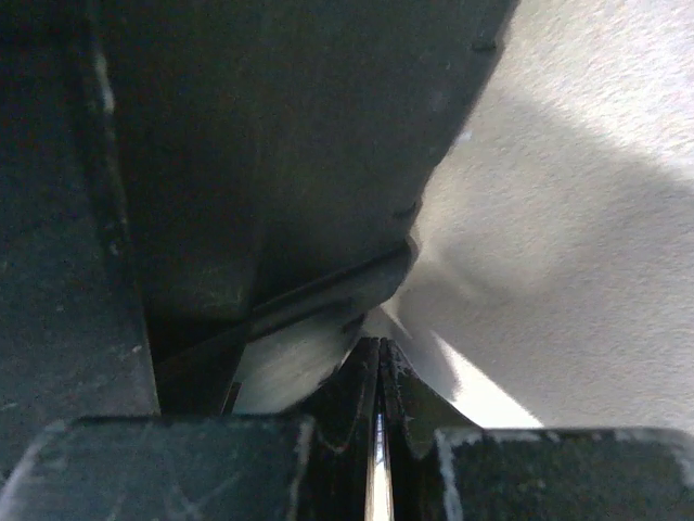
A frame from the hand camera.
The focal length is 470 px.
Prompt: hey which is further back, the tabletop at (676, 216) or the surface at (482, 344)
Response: the surface at (482, 344)

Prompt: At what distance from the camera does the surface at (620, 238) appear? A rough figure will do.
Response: around 4 inches

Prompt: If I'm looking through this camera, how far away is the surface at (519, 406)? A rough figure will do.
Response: around 5 inches

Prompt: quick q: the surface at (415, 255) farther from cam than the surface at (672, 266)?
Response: yep

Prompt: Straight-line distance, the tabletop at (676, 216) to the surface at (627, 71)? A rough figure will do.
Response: around 1 inch

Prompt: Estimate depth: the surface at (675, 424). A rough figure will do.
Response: around 4 inches

